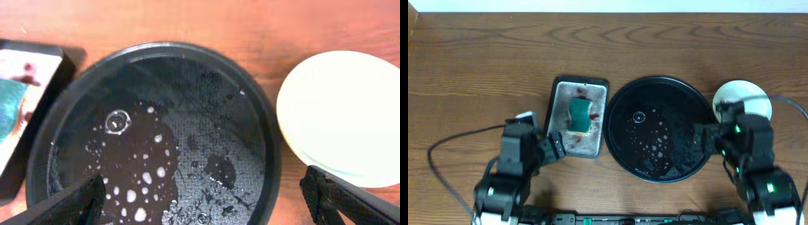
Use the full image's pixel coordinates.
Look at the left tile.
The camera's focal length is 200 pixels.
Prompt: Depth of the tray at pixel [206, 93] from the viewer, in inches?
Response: It's about 12.8 in away.

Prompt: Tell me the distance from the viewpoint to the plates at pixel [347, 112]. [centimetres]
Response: About 28.7 cm.

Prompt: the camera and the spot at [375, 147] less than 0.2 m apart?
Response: no

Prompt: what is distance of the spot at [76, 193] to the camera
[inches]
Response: Its depth is about 3.0 in.

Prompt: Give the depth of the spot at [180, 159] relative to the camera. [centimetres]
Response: The depth is 29.1 cm.

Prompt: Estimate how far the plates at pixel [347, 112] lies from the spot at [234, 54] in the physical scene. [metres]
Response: About 0.191 m, straight-line.

